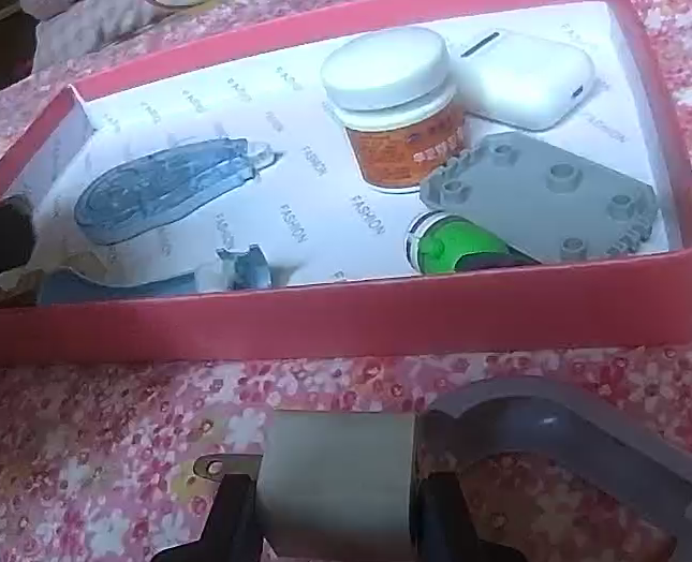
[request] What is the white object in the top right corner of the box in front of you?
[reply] A white earbud-style case
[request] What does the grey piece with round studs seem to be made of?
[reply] It seems to be made of plastic.
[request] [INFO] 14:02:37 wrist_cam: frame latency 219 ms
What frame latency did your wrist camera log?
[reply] The logged frame latency was 219 ms.
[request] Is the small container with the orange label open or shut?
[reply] Shut
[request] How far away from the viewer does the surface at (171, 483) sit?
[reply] ~16.7cm
